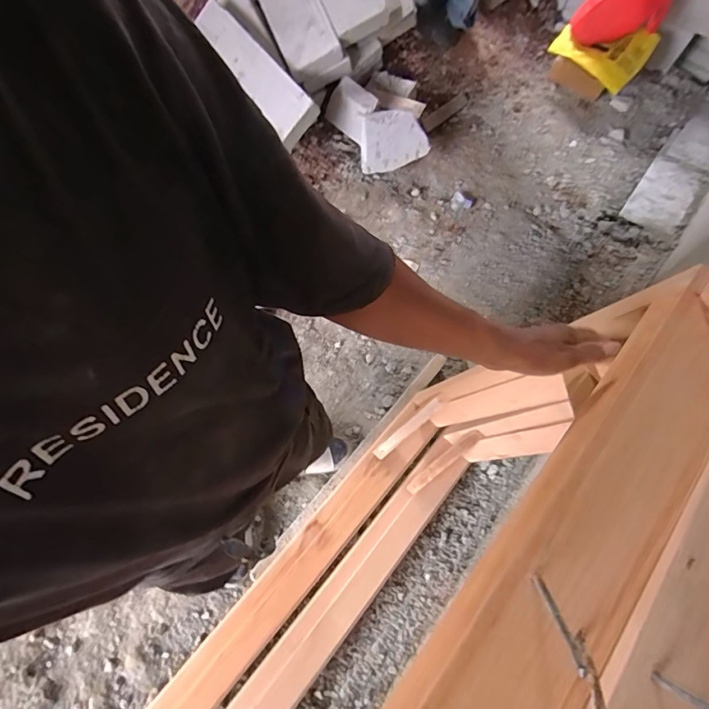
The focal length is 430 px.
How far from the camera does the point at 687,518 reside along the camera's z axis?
0.395m

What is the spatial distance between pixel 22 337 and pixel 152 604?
1.189 metres

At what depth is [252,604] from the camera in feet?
3.486

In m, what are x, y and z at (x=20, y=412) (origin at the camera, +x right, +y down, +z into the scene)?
(-0.135, 0.023, 0.175)

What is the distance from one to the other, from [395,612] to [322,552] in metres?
0.242

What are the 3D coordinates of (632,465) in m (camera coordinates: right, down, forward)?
(0.259, 0.104, 0.404)

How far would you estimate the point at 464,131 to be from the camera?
1.867m

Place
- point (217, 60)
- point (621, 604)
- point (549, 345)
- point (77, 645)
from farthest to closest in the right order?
point (77, 645) → point (549, 345) → point (621, 604) → point (217, 60)

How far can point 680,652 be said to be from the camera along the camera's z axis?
13.83 inches

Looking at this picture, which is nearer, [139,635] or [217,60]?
[217,60]

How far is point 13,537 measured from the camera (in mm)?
198

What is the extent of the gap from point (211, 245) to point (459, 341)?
268 mm

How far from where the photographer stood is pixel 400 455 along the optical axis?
4.109 ft

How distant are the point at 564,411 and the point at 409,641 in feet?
2.261

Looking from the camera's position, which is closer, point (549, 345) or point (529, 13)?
point (549, 345)

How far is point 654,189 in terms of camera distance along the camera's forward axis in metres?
1.751

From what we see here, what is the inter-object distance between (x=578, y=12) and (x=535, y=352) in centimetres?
238.8

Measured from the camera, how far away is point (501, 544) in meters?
0.382

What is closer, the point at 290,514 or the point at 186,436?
the point at 186,436

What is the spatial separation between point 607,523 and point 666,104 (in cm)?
237.8

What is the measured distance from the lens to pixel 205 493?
1.076ft

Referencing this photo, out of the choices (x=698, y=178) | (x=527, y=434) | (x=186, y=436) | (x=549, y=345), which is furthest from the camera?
(x=698, y=178)

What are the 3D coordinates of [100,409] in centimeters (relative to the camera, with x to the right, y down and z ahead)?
(-12.2, 2.6, 20.8)
